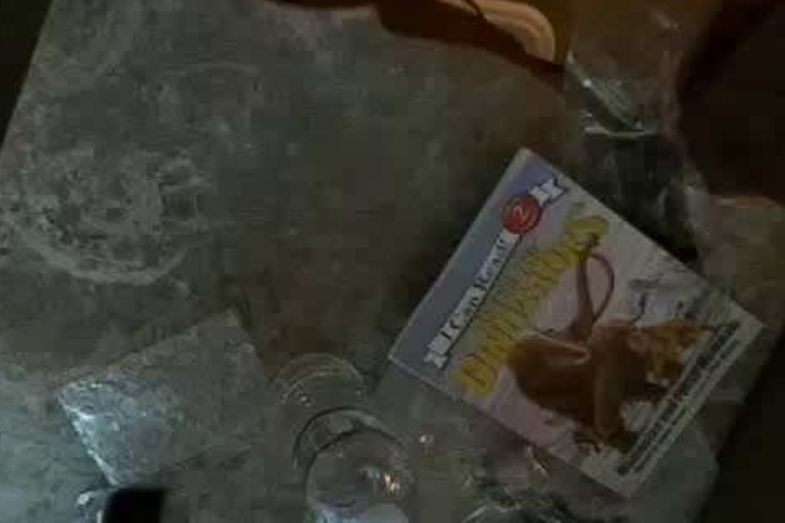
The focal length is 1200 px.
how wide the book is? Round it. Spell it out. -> Fifteen centimetres.
